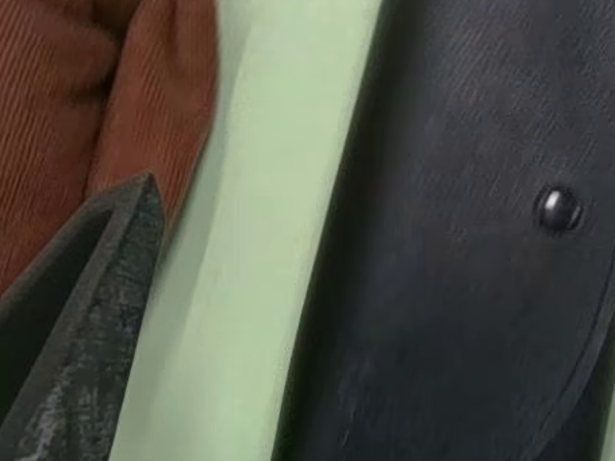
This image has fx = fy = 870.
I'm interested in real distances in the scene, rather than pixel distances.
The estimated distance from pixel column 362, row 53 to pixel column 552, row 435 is 4 inches.
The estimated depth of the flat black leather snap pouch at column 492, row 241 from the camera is 7 inches.
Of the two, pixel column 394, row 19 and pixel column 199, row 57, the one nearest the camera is pixel column 394, row 19.
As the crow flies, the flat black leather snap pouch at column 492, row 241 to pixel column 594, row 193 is 1 inch.
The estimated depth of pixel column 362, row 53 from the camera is 9 inches.
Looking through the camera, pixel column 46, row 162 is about 8 inches away.
